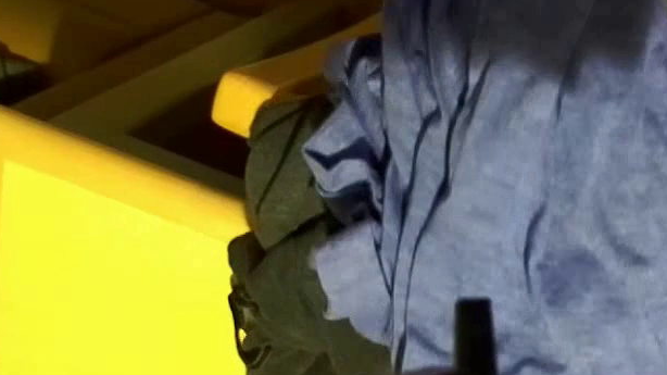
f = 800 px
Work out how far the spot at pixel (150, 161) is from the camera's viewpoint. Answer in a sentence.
In camera coordinates, the spot at pixel (150, 161) has a depth of 64.2 cm.
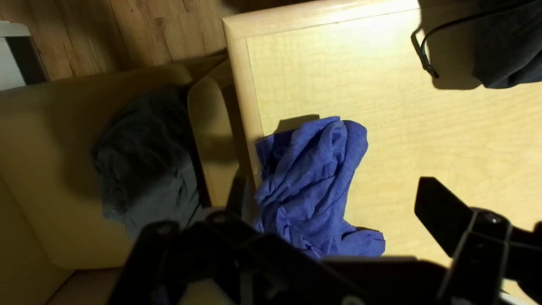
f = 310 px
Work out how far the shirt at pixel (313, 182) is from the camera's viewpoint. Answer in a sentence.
In camera coordinates, the shirt at pixel (313, 182) has a depth of 33.9 cm.
